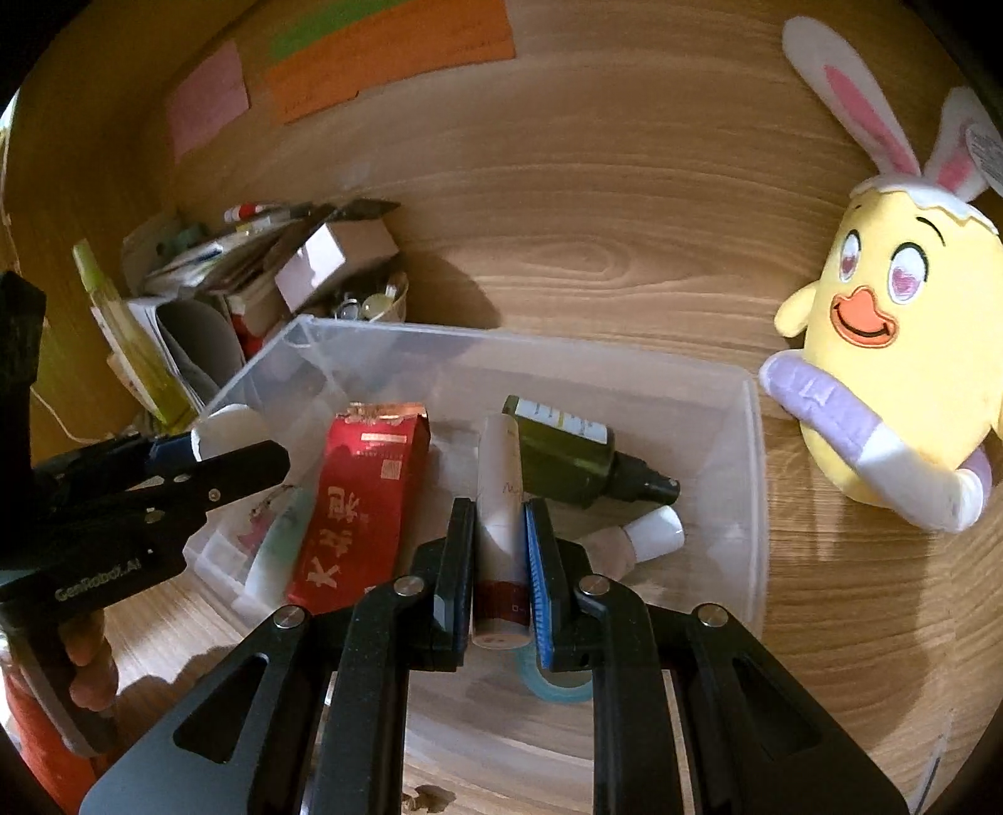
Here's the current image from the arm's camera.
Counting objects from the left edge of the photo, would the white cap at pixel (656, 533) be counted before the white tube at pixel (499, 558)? no
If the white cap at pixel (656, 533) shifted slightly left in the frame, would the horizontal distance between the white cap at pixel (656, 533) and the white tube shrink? yes
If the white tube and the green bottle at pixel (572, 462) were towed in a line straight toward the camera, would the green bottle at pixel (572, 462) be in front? no
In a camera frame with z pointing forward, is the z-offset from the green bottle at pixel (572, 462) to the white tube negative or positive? negative
